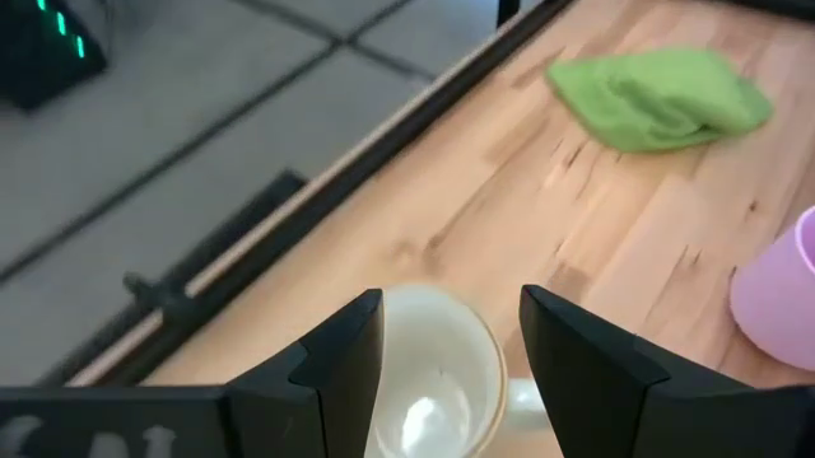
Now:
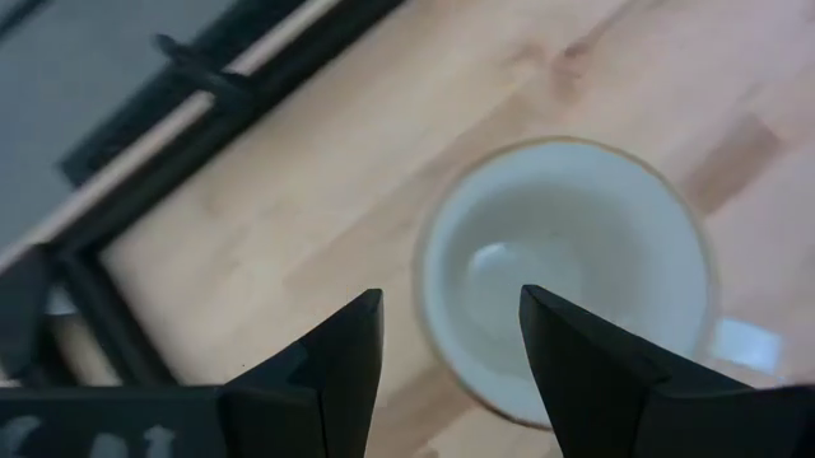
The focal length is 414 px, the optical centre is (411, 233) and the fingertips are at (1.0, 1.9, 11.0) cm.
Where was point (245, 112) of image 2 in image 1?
[188, 325]
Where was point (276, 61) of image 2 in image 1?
[213, 286]
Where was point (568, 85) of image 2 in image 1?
[435, 265]
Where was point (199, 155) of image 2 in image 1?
[148, 363]
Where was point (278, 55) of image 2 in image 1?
[217, 279]
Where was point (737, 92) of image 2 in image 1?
[550, 248]
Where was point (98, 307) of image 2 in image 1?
out of view
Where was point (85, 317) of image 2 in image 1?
out of view
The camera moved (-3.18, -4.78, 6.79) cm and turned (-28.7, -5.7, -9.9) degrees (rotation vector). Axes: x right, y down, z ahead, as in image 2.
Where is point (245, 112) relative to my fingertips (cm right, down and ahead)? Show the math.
Match in image 1: (188, 325)
Lens distortion: small
Corrected for the turn = (188, 325) rotated by (28.7, 5.7, 9.9) degrees = (238, 78)
Parallax in y = 78 - 112 = -34 px
Pixels from centre = 78 - 233 = -155 px
Depth = (focal length * move down - pixels from centre * move ahead) / parallax = (414 * (-4.78) - (-155) * 6.79) / (-34) = (-1978.92 - (-1052.45)) / (-34) = -926.47 / (-34) = 27.2 cm
Right of the camera = (x - centre x) * depth / focal length = (245 - 411) * 27.2 / 414 = -10.9 cm
Down from the camera = (y - centre y) * depth / focal length = (112 - 233) * 27.2 / 414 = -7.9 cm
From the fingertips = (right, down, depth) - fingertips = (-10.9, -7.9, 27.2) - (1.0, 1.9, 11.0) = (-11.9, -9.8, 16.2) cm
Between the fingers? no
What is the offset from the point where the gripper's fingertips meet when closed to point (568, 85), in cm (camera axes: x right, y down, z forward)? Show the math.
Match in image 1: (435, 265)
Lens distortion: small
Corrected for the turn = (435, 265) rotated by (28.7, 5.7, 9.9) degrees = (495, 55)
Parallax in x = 495 - 568 = -73 px
Pixels from centre = 495 - 411 = 84 px
Depth = (focal length * move right - pixels from centre * move ahead) / parallax = (414 * (-3.18) - 84 * 6.79) / (-73) = (-1316.52 - 570.36) / (-73) = -1886.88 / (-73) = 25.8 cm
Right of the camera = (x - centre x) * depth / focal length = (568 - 411) * 25.8 / 414 = 9.8 cm
Down from the camera = (y - centre y) * depth / focal length = (85 - 233) * 25.8 / 414 = -9.2 cm
From the fingertips = (right, down, depth) - fingertips = (9.8, -9.2, 25.8) - (1.0, 1.9, 11.0) = (8.8, -11.1, 14.8) cm
Between the fingers? no
